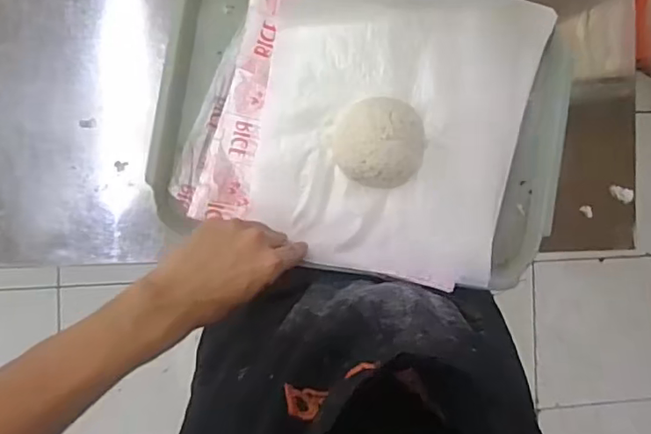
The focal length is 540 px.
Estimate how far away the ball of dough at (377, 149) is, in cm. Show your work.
Endpoints: (329, 143), (425, 143)
True size ≈ 9.6 cm
Size in pixels = 425 − 329 = 96 px
Depth = focal length × true size ÷ size in pixels = 540 × 9.6 ÷ 96 = 54.0 cm
